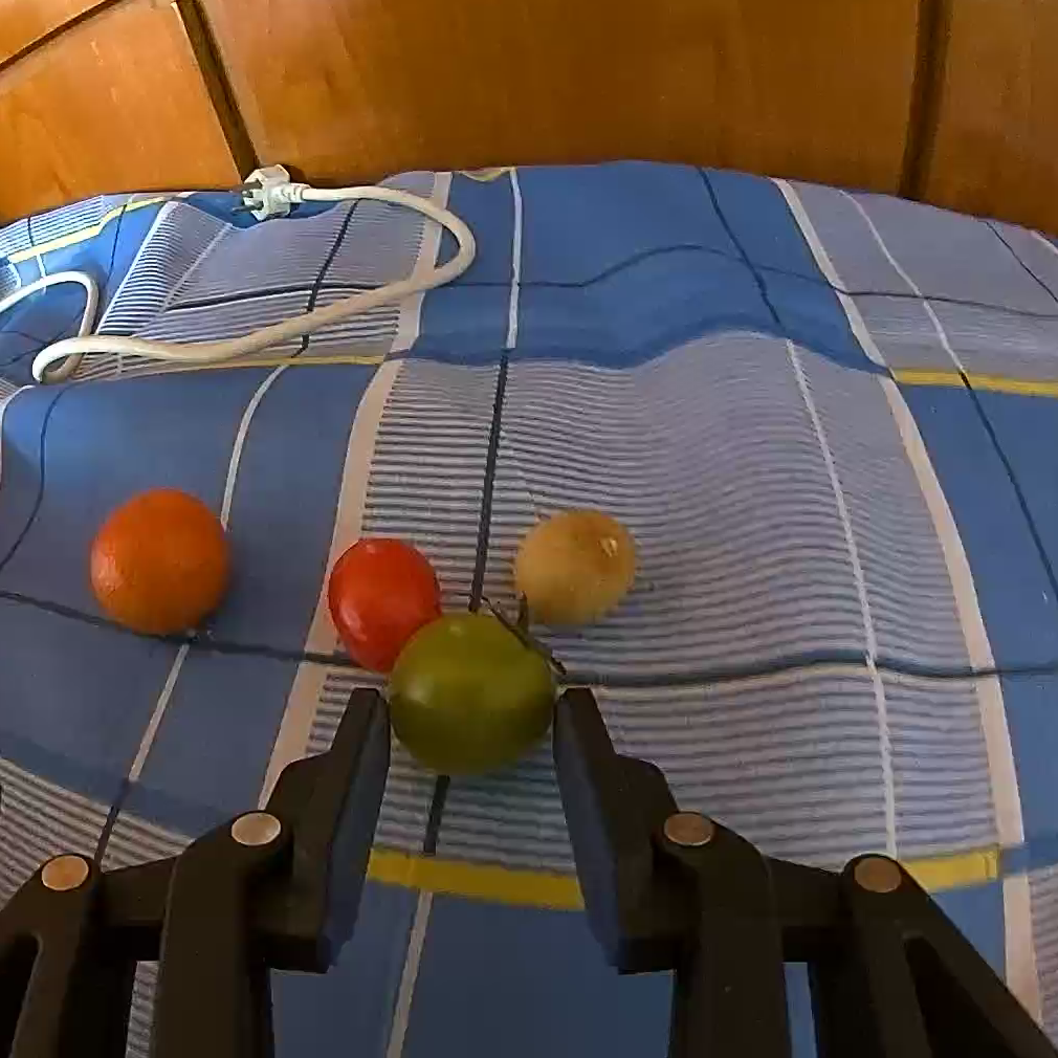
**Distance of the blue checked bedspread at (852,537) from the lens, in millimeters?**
142 mm

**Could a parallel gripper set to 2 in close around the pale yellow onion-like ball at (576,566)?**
yep

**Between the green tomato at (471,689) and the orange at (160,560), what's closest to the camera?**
the green tomato

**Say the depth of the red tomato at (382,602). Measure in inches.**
5.4 in

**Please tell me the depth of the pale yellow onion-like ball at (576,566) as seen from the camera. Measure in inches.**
5.3 in

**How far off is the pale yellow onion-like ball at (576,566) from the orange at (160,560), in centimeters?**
9.8 cm

